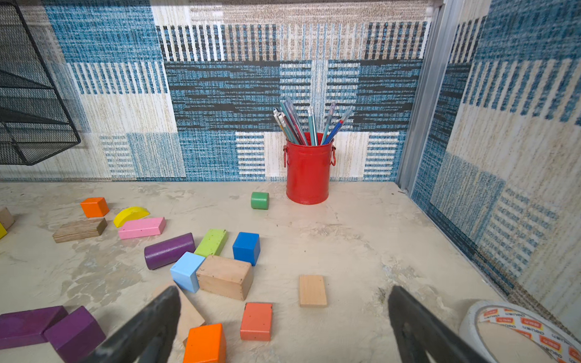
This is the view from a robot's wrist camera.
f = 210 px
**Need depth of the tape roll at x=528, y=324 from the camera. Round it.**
The depth is 22 cm.

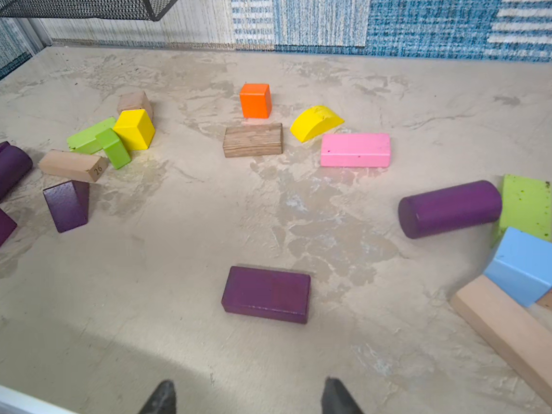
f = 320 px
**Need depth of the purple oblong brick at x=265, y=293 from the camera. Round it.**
The depth is 22 cm.

